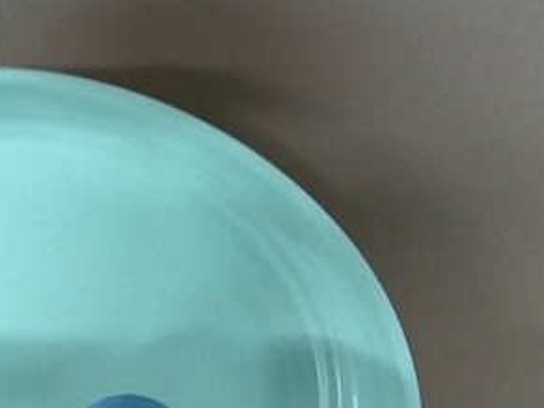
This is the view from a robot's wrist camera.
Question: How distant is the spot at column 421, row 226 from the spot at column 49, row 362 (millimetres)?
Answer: approx. 103 mm

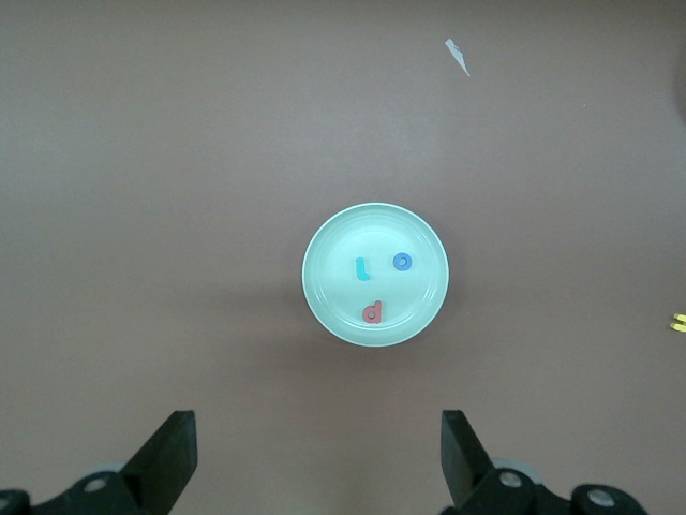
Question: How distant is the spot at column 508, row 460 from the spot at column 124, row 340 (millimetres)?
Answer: approx. 599 mm

